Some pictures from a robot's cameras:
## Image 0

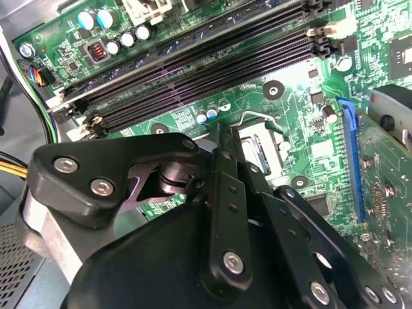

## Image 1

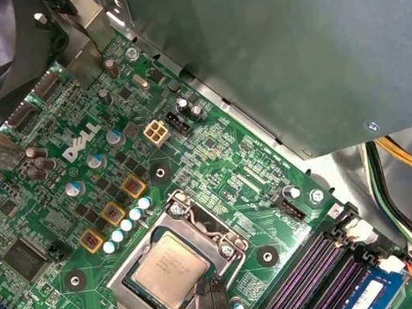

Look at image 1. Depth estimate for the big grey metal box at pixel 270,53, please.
About 11.5 cm from the camera.
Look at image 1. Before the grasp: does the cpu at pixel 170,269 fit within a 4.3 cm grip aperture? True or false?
true
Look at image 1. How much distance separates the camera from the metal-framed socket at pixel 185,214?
Roughly 17.0 cm.
